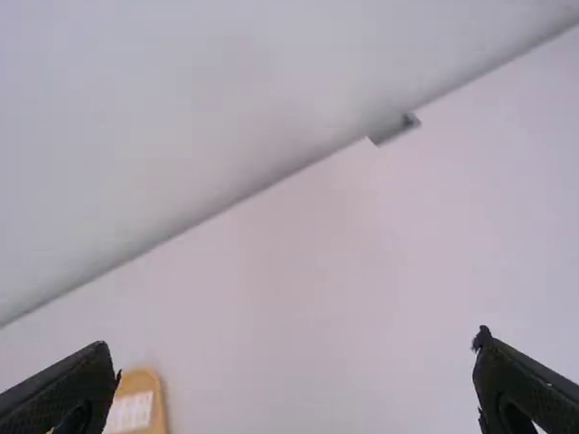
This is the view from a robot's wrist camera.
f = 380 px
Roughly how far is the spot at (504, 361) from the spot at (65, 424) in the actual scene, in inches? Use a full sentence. The spot at (504, 361) and the spot at (65, 424) sit about 3.8 inches from each other.
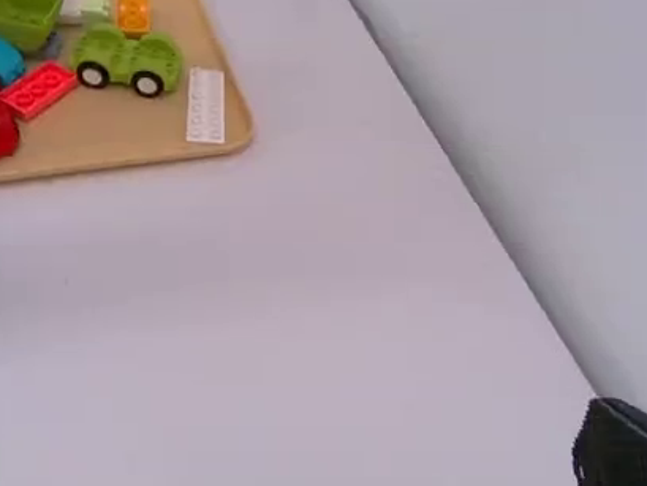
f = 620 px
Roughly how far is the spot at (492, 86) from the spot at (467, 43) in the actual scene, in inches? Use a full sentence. The spot at (492, 86) and the spot at (467, 43) sit about 2.1 inches from each other.
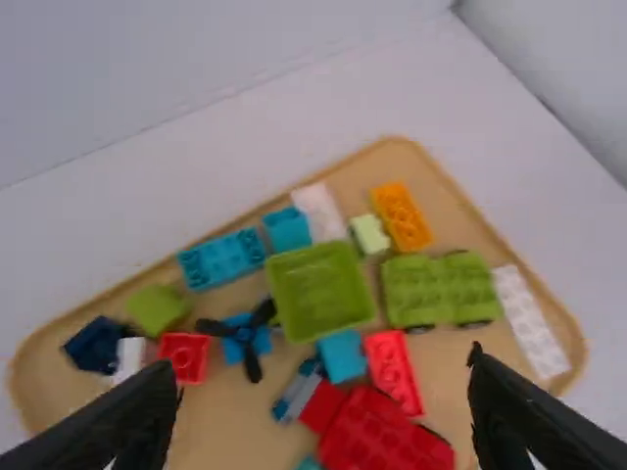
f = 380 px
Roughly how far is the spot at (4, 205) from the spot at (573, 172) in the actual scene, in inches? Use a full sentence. The spot at (4, 205) and the spot at (573, 172) sit about 21.5 inches from each other.
